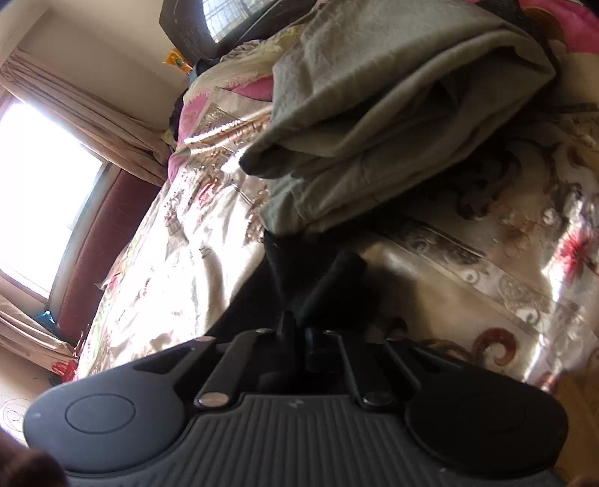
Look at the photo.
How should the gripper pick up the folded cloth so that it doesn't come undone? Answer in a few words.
Grip all the layers together and lift gently.
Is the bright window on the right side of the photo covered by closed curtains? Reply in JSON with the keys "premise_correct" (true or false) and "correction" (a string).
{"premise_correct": false, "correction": "The bright window is on the left side of the photo, and it is not covered by closed curtains."}
Depth comparison between the point at (351,386) and the point located at (295,262): which is farther?
The point located at (295,262) is deeper.
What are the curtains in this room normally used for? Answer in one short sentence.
They are used to block light and give privacy.
